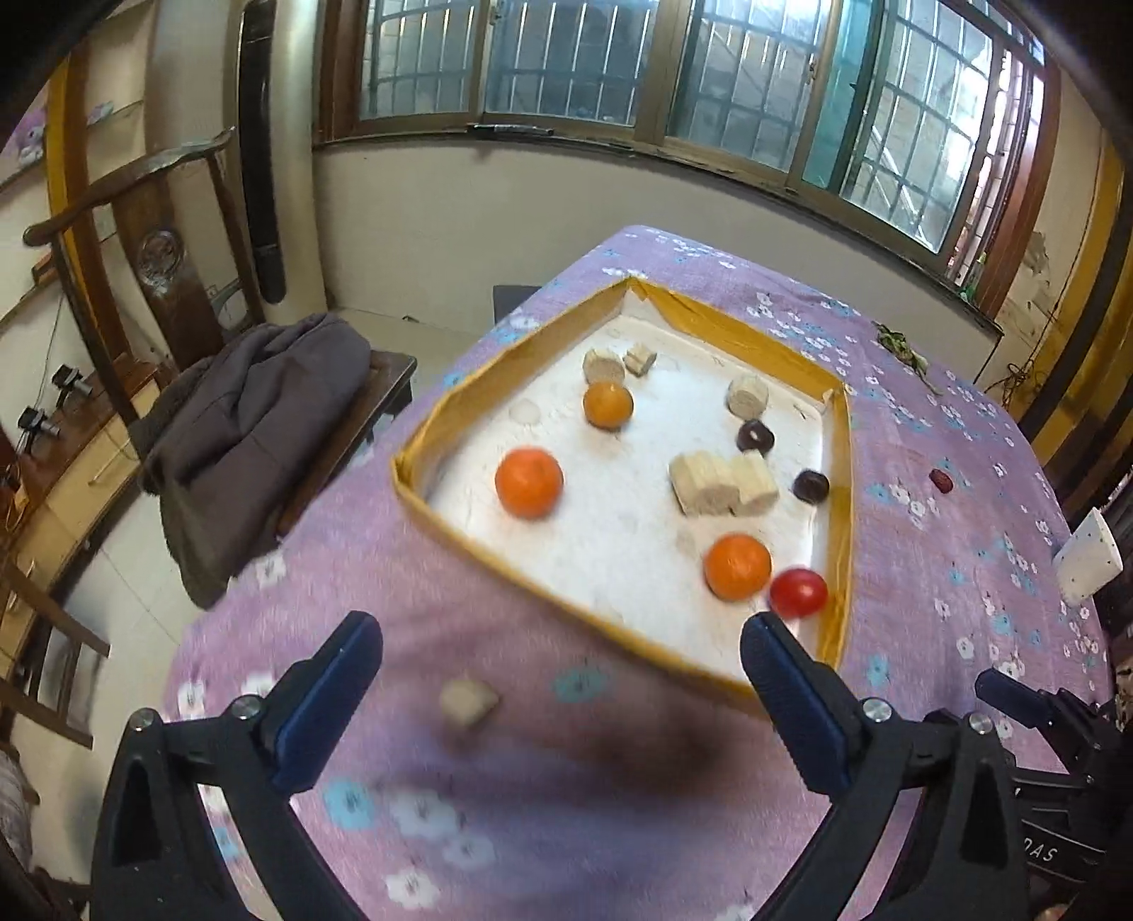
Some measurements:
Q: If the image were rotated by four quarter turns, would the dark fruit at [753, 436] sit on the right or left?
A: right
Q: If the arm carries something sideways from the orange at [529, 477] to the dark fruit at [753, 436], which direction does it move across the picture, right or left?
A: right
